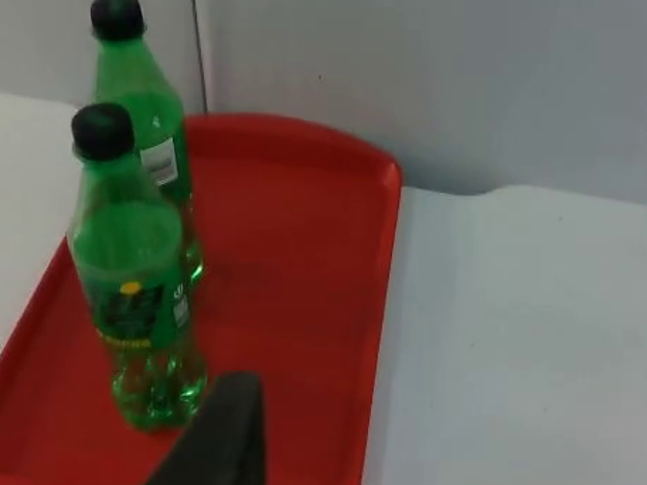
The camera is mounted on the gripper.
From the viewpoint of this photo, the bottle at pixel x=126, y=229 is 45.3 centimeters away.
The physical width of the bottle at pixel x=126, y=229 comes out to 5.6 centimeters.
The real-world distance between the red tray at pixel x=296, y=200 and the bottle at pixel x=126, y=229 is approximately 28.3 centimeters.
